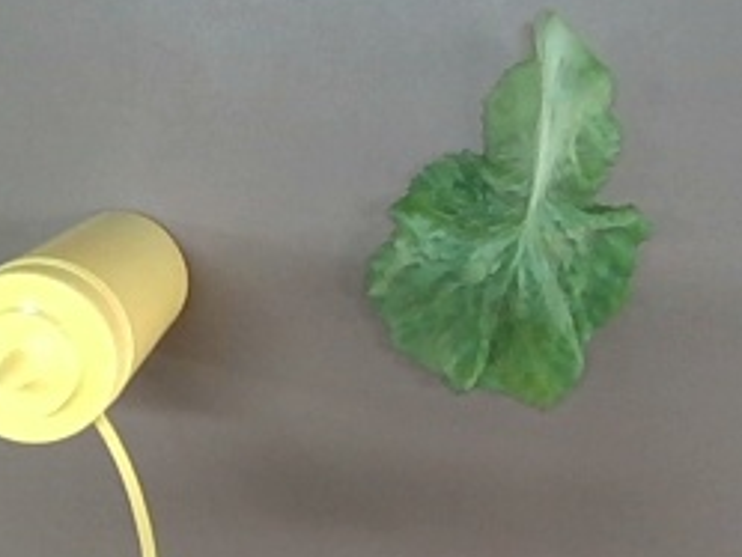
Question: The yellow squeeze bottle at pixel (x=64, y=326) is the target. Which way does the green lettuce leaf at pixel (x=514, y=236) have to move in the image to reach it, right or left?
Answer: left

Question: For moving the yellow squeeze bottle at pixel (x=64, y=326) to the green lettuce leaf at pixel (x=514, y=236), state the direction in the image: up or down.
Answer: up

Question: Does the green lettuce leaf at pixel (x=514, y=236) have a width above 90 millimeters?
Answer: yes

